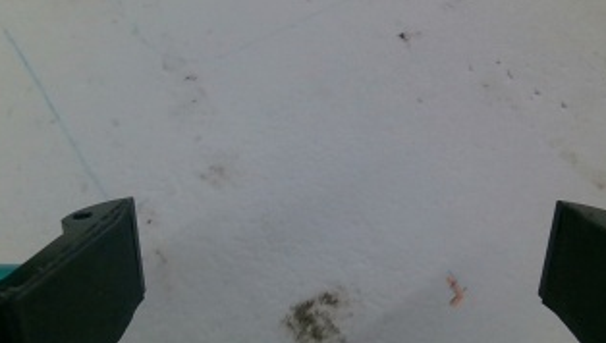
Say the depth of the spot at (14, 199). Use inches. About 6.6 inches
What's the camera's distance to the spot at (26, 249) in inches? About 6.2 inches
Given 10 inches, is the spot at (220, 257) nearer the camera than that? Yep
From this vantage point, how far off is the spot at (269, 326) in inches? About 6.0 inches
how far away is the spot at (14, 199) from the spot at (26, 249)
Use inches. About 0.9 inches
